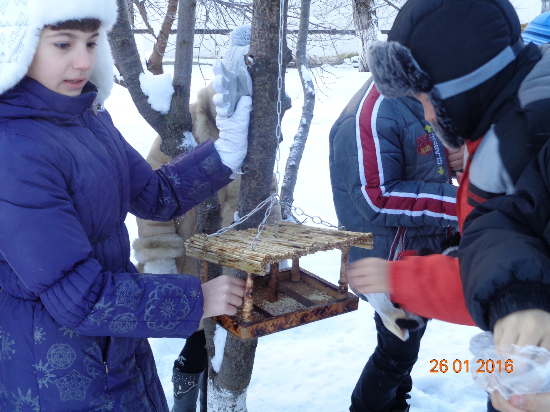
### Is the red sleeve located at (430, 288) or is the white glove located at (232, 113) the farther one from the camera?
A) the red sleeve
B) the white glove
B)

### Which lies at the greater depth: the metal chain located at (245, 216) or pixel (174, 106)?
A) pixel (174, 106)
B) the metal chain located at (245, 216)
A)

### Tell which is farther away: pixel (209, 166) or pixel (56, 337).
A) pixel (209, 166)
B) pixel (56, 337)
A)

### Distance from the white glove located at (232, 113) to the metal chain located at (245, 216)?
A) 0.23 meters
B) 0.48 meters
A)

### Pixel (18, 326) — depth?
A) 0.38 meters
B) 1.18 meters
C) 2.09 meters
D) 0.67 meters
B)

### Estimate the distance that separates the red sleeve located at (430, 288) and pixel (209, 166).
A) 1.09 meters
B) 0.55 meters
B)

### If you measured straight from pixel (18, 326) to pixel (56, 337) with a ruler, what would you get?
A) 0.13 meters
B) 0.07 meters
B)

